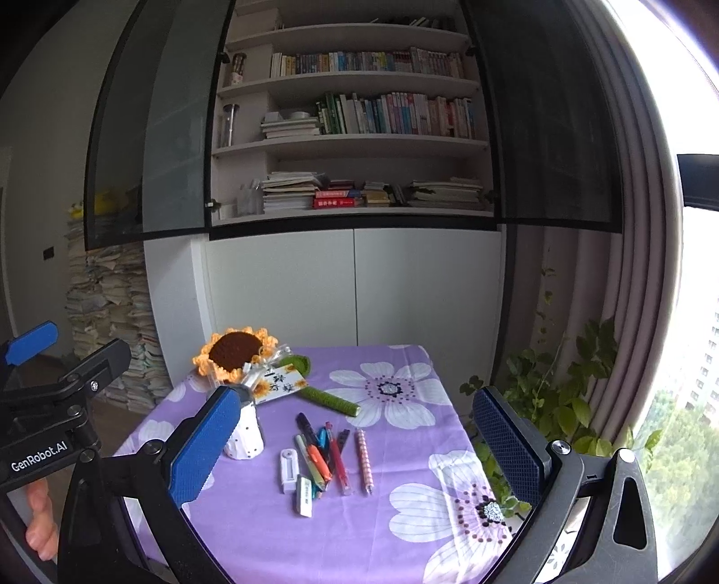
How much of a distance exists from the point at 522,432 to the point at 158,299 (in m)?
1.08

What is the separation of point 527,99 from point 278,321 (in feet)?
3.63

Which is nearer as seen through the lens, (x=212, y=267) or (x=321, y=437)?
(x=321, y=437)

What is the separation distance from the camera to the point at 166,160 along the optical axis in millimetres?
569

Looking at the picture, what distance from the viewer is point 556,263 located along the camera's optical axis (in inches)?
25.81

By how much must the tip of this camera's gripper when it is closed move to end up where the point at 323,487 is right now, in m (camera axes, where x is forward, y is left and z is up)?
(0.164, 0.044, -0.189)

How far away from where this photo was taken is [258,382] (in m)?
0.48

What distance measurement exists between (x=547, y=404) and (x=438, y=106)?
1090 millimetres

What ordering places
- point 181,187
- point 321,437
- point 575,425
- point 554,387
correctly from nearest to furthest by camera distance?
point 321,437 < point 575,425 < point 554,387 < point 181,187

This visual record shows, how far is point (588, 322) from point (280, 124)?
3.598ft

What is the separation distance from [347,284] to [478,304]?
0.47 meters

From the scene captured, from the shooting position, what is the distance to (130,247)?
33.01 inches

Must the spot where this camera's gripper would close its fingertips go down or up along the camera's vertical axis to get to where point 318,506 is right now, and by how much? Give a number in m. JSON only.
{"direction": "down", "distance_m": 0.205}

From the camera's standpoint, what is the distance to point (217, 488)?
0.916 feet

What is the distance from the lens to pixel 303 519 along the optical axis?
25.0 centimetres

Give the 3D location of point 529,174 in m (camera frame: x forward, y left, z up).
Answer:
(0.653, -0.520, 0.403)

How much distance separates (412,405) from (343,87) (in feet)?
3.54

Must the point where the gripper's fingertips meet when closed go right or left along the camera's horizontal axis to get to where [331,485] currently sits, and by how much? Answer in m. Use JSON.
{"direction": "left", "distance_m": 0.035}

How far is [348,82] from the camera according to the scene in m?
0.77

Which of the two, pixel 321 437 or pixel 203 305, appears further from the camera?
pixel 203 305

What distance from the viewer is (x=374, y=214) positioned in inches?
33.69

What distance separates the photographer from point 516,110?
0.62m

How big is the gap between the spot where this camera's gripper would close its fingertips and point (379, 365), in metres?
0.51

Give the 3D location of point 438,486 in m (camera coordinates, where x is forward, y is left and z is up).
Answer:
(0.292, -0.104, -0.231)

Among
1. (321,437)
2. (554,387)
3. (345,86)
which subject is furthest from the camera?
(345,86)

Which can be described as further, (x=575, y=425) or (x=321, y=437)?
(x=575, y=425)

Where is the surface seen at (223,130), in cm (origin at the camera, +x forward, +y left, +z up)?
(77.4, 49.1, 64.4)
